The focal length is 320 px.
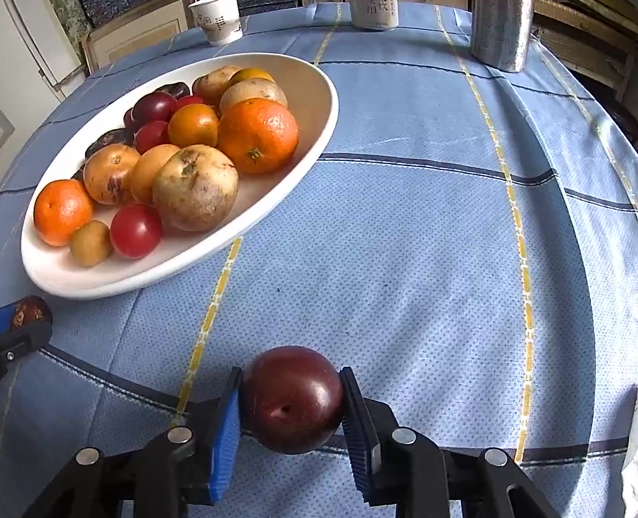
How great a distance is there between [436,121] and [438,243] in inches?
4.53

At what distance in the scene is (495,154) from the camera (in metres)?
0.189

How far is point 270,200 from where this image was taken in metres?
0.134

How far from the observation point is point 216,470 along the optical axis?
2.36 inches

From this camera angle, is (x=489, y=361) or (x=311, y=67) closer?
(x=489, y=361)

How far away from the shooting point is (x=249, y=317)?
0.477ft

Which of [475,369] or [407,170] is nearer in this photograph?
[475,369]

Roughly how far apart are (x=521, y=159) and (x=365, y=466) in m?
0.219

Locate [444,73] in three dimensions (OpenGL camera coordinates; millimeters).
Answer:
(128, 190, -259)

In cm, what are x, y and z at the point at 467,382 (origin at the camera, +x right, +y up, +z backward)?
(6.5, -5.1, -11.8)

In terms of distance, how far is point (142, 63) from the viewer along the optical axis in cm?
43.7

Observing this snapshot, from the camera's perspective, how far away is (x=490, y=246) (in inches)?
5.94

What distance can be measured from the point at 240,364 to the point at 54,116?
616mm

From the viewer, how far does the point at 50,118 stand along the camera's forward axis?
1.277 ft

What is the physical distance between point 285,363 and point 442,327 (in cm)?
7.5

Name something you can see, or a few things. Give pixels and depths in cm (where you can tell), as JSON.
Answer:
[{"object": "dark red plum", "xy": [293, 399], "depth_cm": 9.1}, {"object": "chestnut", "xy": [31, 311], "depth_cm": 14.3}, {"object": "paper cup", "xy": [219, 16]}, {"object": "grey bottle", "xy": [501, 5]}, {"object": "white oval plate", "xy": [51, 276], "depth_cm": 14.3}]

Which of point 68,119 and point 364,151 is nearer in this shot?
point 364,151

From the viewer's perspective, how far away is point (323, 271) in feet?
0.505
